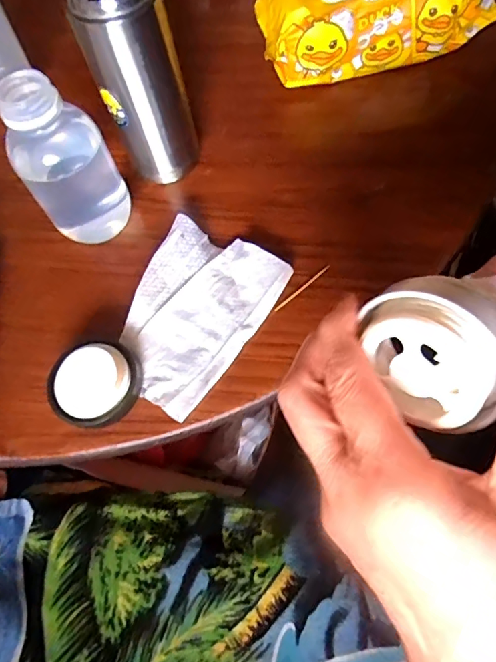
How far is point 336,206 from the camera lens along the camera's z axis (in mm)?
405

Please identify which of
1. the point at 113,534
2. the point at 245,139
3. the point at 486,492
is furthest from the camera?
the point at 113,534

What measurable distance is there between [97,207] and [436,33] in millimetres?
352

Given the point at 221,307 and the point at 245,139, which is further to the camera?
the point at 245,139

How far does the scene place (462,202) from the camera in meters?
0.398

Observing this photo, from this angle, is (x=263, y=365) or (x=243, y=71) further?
(x=243, y=71)

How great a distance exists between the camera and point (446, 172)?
415 mm

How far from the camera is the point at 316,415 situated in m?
0.196

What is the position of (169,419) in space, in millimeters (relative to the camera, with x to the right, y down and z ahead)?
(-56, 63, 339)

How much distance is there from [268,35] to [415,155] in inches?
7.79

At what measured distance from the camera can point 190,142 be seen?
1.431 ft

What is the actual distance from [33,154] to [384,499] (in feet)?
1.109

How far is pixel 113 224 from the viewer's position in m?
0.412

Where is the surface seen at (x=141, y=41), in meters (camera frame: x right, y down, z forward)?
(-0.076, -0.207, 0.344)

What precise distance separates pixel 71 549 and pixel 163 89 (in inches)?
19.75

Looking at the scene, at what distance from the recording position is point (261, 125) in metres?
0.465

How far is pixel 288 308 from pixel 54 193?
203 mm

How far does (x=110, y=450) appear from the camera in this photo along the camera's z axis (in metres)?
0.337

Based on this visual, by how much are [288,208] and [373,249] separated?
83 mm

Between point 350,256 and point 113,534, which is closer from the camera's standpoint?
point 350,256

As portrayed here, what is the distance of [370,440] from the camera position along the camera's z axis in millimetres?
173

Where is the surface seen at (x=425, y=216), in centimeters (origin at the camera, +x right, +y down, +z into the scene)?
(14.6, -9.4, 38.9)

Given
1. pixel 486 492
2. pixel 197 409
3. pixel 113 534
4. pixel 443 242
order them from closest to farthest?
pixel 486 492, pixel 197 409, pixel 443 242, pixel 113 534
